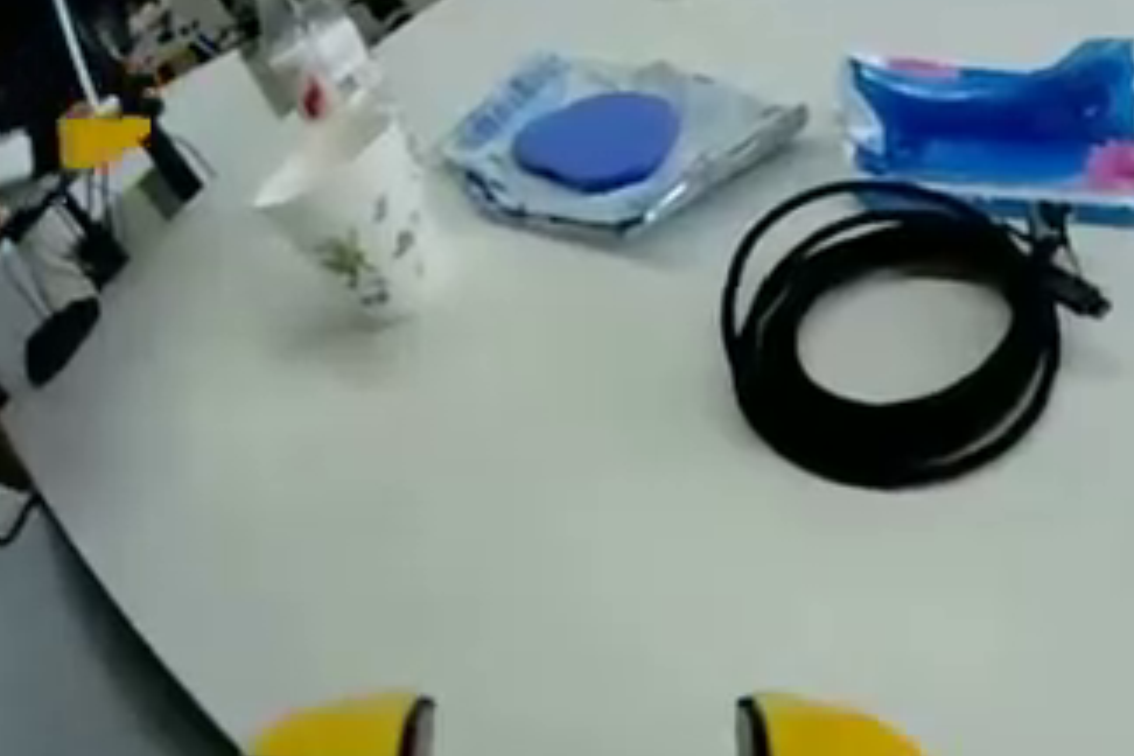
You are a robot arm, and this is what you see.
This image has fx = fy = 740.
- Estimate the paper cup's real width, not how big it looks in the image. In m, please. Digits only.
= 0.064
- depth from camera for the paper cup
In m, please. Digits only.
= 0.289
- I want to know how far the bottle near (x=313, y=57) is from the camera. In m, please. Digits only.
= 0.402
